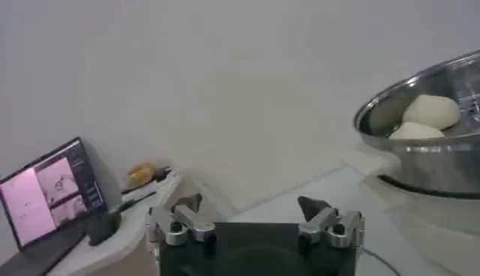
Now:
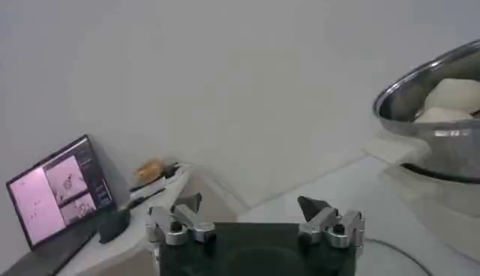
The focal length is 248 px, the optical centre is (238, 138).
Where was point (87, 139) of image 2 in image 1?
[79, 141]
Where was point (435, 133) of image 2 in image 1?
[407, 149]
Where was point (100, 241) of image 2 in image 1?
[90, 242]
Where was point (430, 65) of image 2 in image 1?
[407, 82]
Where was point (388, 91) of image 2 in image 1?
[368, 105]
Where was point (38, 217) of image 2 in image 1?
[28, 217]
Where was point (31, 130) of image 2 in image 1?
[23, 131]
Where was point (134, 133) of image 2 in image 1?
[127, 136]
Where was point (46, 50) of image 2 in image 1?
[40, 53]
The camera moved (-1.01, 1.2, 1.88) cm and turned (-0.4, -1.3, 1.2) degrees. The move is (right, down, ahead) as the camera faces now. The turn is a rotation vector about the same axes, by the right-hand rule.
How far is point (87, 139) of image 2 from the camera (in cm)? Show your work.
Same point in image 1: (79, 141)
Lens distortion: small
Corrected for the turn = (79, 141) rotated by (0.4, 1.3, -1.2) degrees = (87, 142)
Disparity in y = 142 - 139 = 3 px, too small to triangulate
Depth by eye ~ 74.6 cm
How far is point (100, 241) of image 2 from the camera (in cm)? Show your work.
Same point in image 1: (90, 242)
Lens distortion: small
Corrected for the turn = (90, 242) rotated by (0.4, 1.3, -1.2) degrees = (100, 242)
Disparity in y = 242 - 241 = 1 px, too small to triangulate
Depth by eye ~ 53.2 cm
